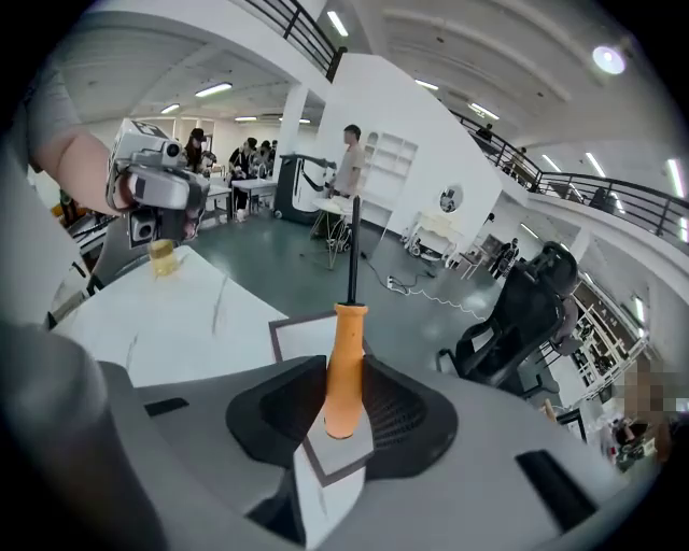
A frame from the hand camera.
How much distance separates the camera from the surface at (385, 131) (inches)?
Somewhere near 92.9 inches.

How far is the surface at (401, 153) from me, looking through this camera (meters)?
Roughly 2.493 meters.

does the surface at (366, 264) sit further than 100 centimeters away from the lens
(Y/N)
Y

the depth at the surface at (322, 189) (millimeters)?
2465 millimeters.

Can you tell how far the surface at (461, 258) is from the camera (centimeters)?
314.8 centimeters or so.

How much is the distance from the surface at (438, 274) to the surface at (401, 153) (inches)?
91.2 inches or so.

